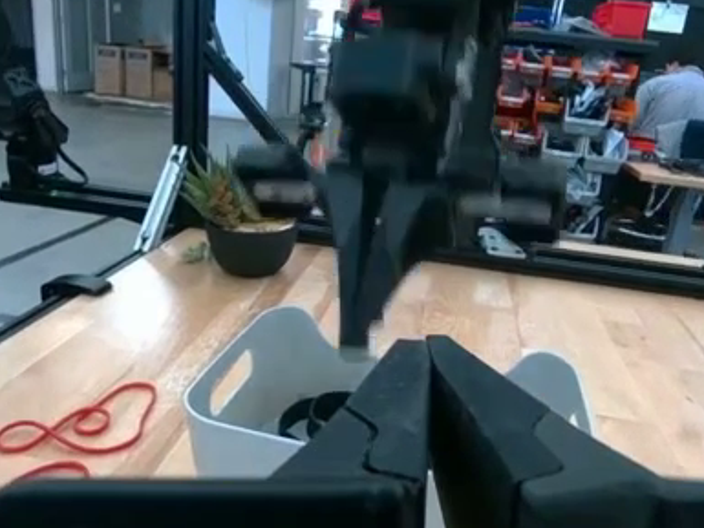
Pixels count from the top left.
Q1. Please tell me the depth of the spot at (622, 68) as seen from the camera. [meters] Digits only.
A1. 2.046

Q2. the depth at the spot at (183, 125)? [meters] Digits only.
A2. 0.745

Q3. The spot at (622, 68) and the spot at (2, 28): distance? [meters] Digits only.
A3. 1.956

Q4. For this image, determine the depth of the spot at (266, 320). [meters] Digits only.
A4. 0.372

